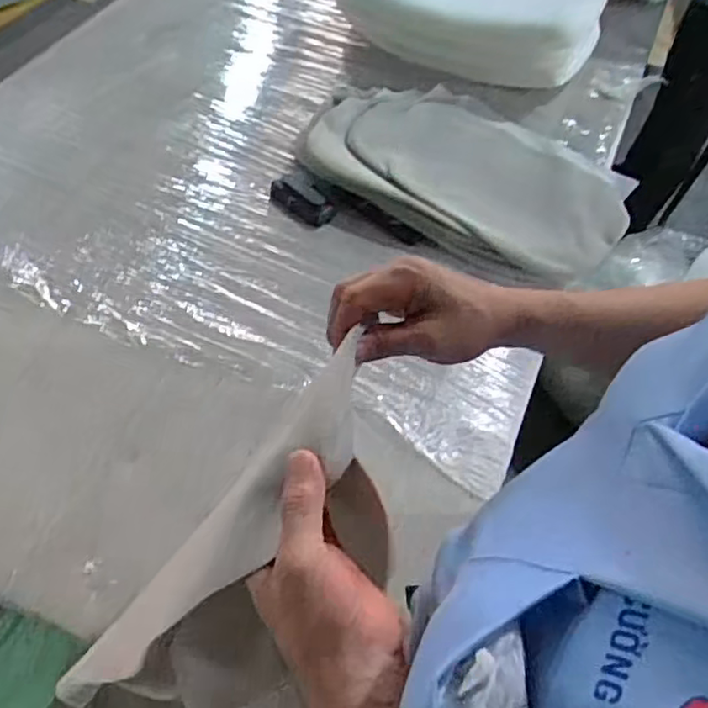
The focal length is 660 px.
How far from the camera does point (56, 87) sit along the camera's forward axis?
1106mm

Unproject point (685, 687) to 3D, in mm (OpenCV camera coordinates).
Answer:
(100, 100, 197)

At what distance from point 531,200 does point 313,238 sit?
12.96 inches

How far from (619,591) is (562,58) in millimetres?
1023

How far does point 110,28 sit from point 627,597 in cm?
131.1

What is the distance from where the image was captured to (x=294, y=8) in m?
1.326

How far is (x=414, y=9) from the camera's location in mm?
1124

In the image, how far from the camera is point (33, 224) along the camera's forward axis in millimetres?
931

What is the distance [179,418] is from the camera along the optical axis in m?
0.796

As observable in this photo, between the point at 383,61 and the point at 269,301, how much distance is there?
537mm

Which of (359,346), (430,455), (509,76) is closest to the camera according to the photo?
(359,346)

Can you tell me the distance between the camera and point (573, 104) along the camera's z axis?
1.170m

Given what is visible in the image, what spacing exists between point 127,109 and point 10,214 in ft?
1.046

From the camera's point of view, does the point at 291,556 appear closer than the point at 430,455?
Yes

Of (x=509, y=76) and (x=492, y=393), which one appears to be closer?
(x=492, y=393)

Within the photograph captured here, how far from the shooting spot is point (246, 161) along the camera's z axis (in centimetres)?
105.3

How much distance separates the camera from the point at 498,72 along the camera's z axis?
3.778 feet

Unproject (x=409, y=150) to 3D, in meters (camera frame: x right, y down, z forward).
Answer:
(0.087, -0.316, 1.019)

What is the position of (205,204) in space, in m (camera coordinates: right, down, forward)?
(-0.221, -0.222, 0.977)

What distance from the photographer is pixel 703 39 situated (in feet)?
4.821

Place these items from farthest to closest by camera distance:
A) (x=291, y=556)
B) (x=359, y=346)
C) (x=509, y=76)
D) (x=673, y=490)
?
(x=509, y=76)
(x=359, y=346)
(x=291, y=556)
(x=673, y=490)

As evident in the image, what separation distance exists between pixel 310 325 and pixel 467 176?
0.348 metres

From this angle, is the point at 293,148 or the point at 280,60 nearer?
the point at 293,148
